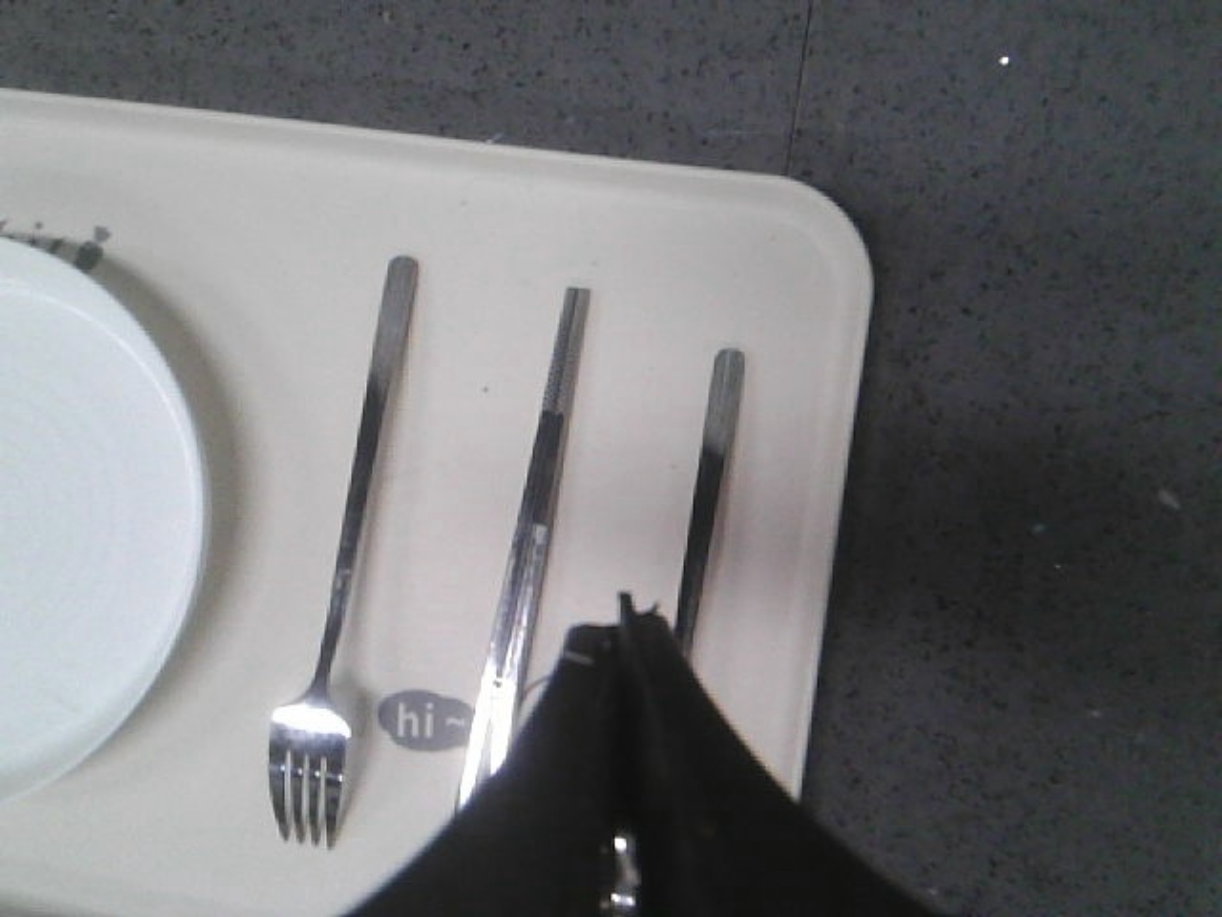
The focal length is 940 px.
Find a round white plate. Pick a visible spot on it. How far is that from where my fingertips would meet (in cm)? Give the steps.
Where the fingertips would meet: at (629, 694), depth ≈ 11.7 cm
Round white plate: at (100, 447), depth ≈ 30.5 cm
Ahead = object depth - fingertip depth = 30.5 - 11.7 = 18.8 cm
Right of the fingertips ≈ -16.5 cm
Down from the fingertips ≈ -2.8 cm
Straight-line distance = sqrt(ahead^2 + right^2 + down^2) = sqrt(18.8^2 + (-16.5)^2 + (-2.8)^2) = 25.2 cm
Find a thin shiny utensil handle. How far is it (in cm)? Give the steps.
Location: (401, 276)
Edge pixels: (324, 684), (406, 256)
Apparent size = sqrt((406 - 324)^2 + (684 - 256)^2) = 436 px
Physical size ≈ 13.6 cm
Distance = focal length * physical size / apparent size = 940 * 13.6 / 436 = 29.3 cm
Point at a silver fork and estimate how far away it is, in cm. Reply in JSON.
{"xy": [308, 736], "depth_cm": 28.3}
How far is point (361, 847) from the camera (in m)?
0.290
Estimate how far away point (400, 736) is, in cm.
29.1
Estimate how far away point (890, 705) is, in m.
0.280
